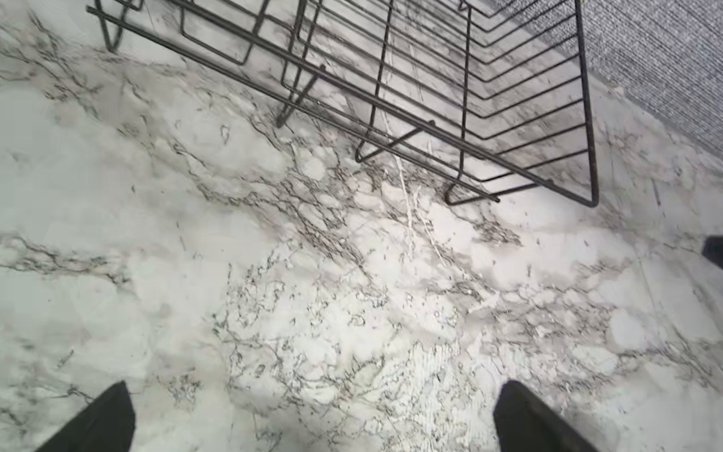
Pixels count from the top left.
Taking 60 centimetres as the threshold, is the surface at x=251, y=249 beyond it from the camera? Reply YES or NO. NO
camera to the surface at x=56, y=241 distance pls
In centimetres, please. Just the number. 22.2
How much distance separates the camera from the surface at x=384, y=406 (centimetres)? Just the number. 31.6
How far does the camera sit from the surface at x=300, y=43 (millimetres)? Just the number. 350
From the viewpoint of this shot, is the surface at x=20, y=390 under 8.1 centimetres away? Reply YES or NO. NO
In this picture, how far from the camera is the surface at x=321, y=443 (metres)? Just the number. 0.284
